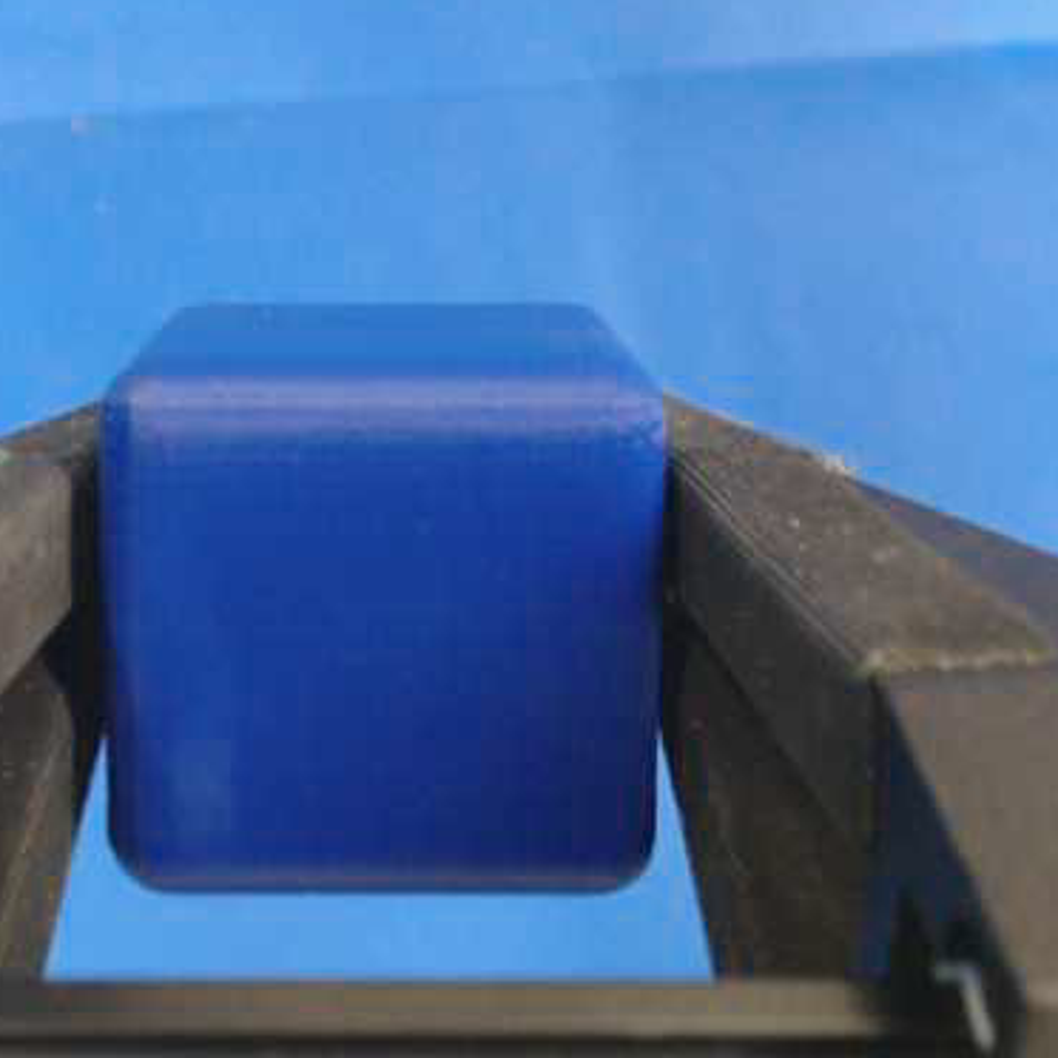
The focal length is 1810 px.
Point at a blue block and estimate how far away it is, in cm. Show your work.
Location: (379, 516)
Endpoints: (106, 597), (655, 597)
Apparent size = 655 − 106 = 549 px
Physical size ≈ 4.0 cm
Distance from the camera = focal length × physical size / apparent size = 1810 × 4.0 / 549 = 13.2 cm
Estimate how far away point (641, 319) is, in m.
0.315
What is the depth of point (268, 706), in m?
0.133
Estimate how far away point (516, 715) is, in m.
0.133
